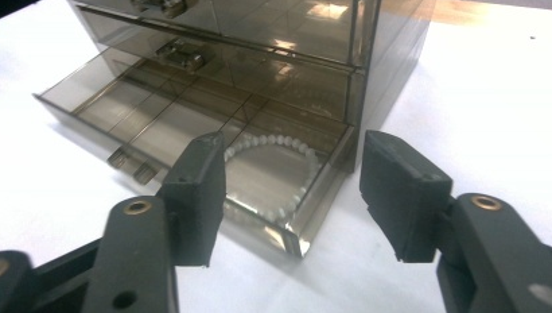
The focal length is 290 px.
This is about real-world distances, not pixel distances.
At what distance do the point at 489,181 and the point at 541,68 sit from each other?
0.13m

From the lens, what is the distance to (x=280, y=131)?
0.20 meters

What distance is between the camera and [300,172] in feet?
0.59

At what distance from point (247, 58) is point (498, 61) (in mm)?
208

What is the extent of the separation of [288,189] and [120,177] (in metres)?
0.11

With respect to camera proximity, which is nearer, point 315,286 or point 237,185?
point 315,286

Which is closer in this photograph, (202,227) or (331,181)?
(202,227)

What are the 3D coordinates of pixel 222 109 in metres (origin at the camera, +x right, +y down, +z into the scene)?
(-0.040, -0.035, 0.221)

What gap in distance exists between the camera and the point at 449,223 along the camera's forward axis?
0.234 ft

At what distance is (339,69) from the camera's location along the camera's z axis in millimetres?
130

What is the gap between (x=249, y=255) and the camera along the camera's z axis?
0.15m

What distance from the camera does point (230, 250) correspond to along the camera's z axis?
153 mm

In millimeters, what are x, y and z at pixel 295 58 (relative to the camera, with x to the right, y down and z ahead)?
(9, -46, 139)

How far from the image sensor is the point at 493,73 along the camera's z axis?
0.732ft

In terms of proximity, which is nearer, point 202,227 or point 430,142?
point 202,227

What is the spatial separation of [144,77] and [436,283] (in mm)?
263

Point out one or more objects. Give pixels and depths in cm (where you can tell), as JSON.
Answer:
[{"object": "bracelet", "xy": [275, 177]}, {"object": "drawer", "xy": [155, 123], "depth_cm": 22.2}]

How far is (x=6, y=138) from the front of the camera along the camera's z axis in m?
0.23
